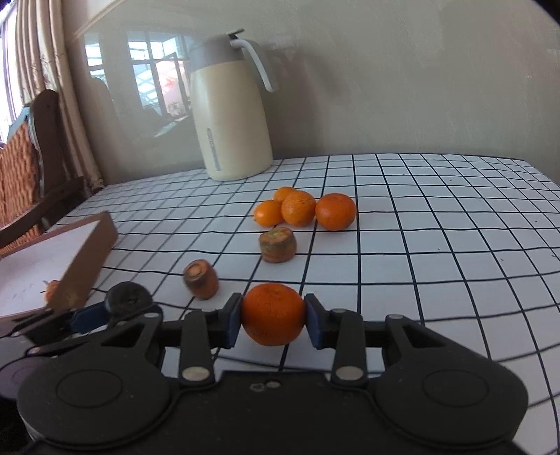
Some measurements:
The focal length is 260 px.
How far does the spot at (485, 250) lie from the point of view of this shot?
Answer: 192 millimetres
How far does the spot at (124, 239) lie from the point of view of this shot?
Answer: 350 millimetres
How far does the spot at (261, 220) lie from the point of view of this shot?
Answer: 293 millimetres
